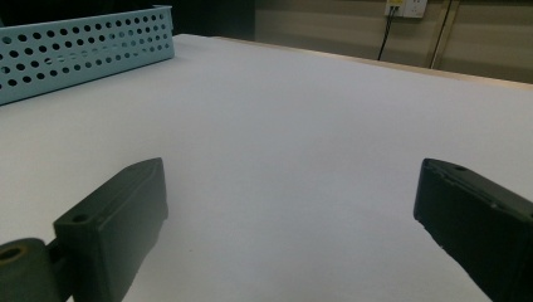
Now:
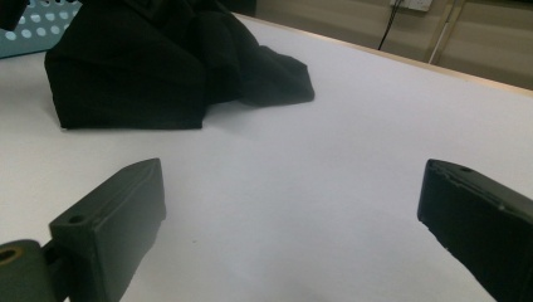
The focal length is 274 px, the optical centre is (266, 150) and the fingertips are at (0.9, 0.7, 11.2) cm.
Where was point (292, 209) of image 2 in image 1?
[289, 213]
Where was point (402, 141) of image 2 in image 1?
[398, 142]
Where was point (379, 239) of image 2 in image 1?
[375, 240]
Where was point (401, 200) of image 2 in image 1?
[397, 200]
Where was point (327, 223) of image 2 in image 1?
[324, 225]
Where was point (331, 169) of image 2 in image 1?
[327, 172]
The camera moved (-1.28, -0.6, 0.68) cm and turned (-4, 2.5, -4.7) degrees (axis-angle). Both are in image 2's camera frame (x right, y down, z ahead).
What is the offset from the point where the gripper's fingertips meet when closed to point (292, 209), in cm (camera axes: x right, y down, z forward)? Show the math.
Match in image 1: (289, 213)
Lens distortion: small
With the camera's turn undone = (289, 213) rotated by (4, -2.5, 4.7) degrees = (272, 194)
Disparity in x = 272 - 292 = -20 px
Pixels from centre = 272 - 266 = 6 px
Depth = (focal length * move right - pixels from centre * move ahead) / disparity = (274 * (-1.28) - 6 * 0.68) / (-20) = (-350.72 - 4.08) / (-20) = -354.8 / (-20) = 17.7 cm
Right of the camera = (x - centre x) * depth / focal length = (292 - 266) * 17.7 / 274 = 1.7 cm
Down from the camera = (y - centre y) * depth / focal length = (209 - 150) * 17.7 / 274 = 3.8 cm
From the fingertips = (right, down, depth) - fingertips = (1.7, 3.8, 17.7) - (0.9, 0.7, 11.2) = (0.8, 3.1, 6.5) cm
Would the fingertips close on that exact spot? no
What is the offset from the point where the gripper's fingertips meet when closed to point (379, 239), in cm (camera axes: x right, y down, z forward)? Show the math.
Match in image 1: (375, 240)
Lens distortion: small
With the camera's turn undone = (375, 240) rotated by (4, -2.5, 4.7) degrees = (353, 226)
Disparity in x = 353 - 379 = -26 px
Pixels from centre = 353 - 266 = 87 px
Depth = (focal length * move right - pixels from centre * move ahead) / disparity = (274 * (-1.28) - 87 * 0.68) / (-26) = (-350.72 - 59.16) / (-26) = -409.88 / (-26) = 15.8 cm
Right of the camera = (x - centre x) * depth / focal length = (379 - 266) * 15.8 / 274 = 6.5 cm
Down from the camera = (y - centre y) * depth / focal length = (239 - 150) * 15.8 / 274 = 5.1 cm
From the fingertips = (right, down, depth) - fingertips = (6.5, 5.1, 15.8) - (0.9, 0.7, 11.2) = (5.6, 4.4, 4.6) cm
Would the fingertips close on that exact spot? no
